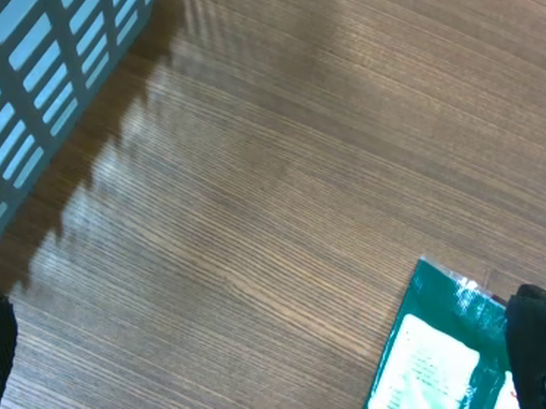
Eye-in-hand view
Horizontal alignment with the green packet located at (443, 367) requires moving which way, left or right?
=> right
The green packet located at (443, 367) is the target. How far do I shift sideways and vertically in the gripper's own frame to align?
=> right 11.5 cm; down 18.7 cm
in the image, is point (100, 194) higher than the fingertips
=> yes
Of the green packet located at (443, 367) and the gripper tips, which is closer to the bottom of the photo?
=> the green packet located at (443, 367)
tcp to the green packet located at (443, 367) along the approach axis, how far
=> about 13.9 cm
